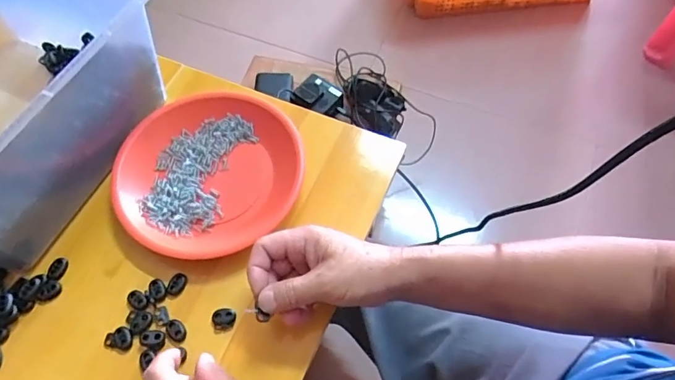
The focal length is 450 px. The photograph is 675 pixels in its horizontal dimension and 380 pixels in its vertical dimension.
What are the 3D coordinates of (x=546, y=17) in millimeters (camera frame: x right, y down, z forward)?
(662, -547, 1435)

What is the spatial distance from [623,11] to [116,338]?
64.88 inches

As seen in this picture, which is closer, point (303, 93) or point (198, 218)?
point (198, 218)

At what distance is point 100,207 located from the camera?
0.470m

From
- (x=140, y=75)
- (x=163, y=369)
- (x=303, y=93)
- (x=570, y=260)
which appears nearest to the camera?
(x=163, y=369)

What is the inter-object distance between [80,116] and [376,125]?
1.662 ft

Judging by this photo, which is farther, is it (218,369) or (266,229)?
(266,229)

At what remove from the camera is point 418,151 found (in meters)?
0.992

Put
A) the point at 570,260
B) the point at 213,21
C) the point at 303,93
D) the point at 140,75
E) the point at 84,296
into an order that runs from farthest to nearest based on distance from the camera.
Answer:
the point at 213,21 → the point at 303,93 → the point at 140,75 → the point at 84,296 → the point at 570,260

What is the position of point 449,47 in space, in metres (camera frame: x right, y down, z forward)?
(0.325, -0.411, 1.310)

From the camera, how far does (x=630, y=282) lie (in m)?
0.370

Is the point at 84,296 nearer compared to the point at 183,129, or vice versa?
the point at 84,296

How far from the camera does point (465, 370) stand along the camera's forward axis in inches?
19.94

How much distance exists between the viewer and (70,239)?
1.492 ft

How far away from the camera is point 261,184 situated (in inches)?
19.22

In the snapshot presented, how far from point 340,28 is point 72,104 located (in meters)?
1.426

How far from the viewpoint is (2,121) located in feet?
1.740

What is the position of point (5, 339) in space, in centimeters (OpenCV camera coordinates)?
(-30.6, 13.7, 41.6)

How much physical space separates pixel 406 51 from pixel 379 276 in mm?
1096

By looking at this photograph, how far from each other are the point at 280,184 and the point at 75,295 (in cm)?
22.5

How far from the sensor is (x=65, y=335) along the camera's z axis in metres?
0.419

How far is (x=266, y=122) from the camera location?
507 millimetres

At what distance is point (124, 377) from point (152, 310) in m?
0.060
